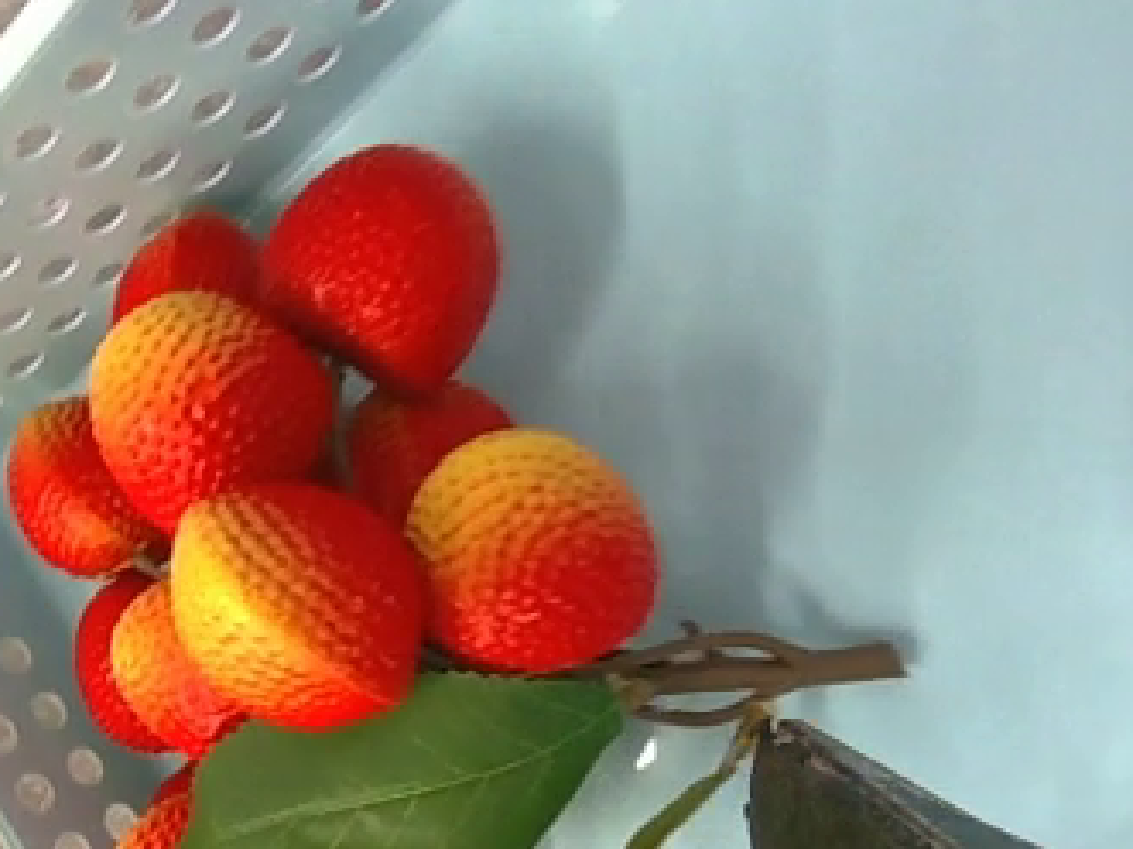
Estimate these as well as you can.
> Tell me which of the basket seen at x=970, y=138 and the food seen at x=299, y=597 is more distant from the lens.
Out of the basket seen at x=970, y=138 and the food seen at x=299, y=597, the one further from the camera is the basket.
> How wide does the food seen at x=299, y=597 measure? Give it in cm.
A grasp on the food seen at x=299, y=597 requires a jaw opening of about 3.5 cm.
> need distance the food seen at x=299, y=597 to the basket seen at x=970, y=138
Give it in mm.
The 3D distance between the food seen at x=299, y=597 and the basket seen at x=970, y=138 comes to 130 mm.
